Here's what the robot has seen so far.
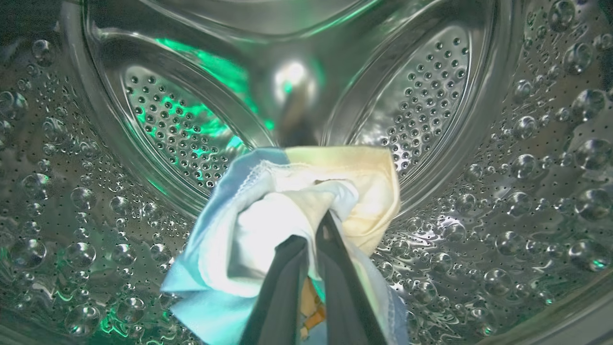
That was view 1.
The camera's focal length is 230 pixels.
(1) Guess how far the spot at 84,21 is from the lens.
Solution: approximately 20.9 cm
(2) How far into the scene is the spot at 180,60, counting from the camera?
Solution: approximately 25.2 cm
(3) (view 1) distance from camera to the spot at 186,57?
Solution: approximately 24.9 cm
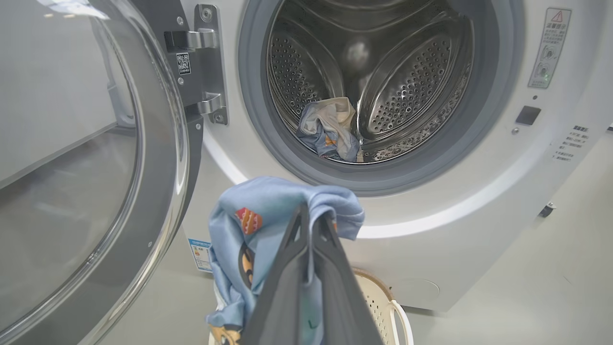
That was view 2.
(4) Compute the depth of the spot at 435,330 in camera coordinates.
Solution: approximately 54.7 cm
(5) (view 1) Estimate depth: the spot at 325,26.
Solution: approximately 23.3 cm
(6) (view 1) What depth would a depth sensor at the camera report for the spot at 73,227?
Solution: approximately 21.2 cm
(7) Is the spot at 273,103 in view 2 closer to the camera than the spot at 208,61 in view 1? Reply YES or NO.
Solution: NO
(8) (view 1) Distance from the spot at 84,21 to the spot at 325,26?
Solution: approximately 23.3 cm
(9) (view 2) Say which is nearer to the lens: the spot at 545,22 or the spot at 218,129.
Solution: the spot at 545,22
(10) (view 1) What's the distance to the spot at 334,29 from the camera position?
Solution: approximately 23.6 cm
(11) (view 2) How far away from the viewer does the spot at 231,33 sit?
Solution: approximately 27.4 cm
